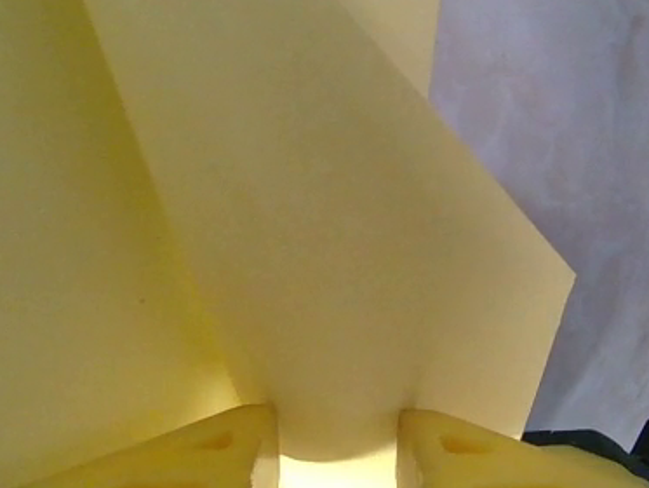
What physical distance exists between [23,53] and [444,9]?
7.7cm

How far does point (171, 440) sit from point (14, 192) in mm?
34

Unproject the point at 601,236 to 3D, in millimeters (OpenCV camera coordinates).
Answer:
(80, -2, 198)

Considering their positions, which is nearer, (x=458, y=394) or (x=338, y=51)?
(x=338, y=51)

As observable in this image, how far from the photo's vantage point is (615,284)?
21.3 centimetres

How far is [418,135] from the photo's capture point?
10.8 cm

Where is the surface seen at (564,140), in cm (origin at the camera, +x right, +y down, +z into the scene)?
(6.0, -2.6, 16.8)

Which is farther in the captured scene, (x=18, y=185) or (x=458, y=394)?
(x=458, y=394)

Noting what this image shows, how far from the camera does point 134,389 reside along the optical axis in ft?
0.32

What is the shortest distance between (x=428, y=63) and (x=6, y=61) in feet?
0.24

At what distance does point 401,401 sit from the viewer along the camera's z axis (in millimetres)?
110

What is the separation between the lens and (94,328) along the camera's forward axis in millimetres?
92

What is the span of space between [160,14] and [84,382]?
1.92 inches

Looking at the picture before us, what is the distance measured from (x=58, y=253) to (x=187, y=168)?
0.02m

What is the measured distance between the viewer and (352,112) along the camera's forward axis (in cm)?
9.8

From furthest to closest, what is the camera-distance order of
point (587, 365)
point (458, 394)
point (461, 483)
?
point (587, 365), point (458, 394), point (461, 483)

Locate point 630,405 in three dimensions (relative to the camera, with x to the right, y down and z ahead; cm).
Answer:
(11.2, 5.8, 25.2)

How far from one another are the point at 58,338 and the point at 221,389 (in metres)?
0.03

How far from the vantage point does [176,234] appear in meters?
0.09

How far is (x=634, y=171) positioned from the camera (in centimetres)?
20.3

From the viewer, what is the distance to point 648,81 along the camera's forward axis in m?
0.20

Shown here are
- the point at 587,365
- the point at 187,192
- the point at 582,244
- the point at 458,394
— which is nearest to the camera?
the point at 187,192

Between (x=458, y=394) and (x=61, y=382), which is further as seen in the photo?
(x=458, y=394)
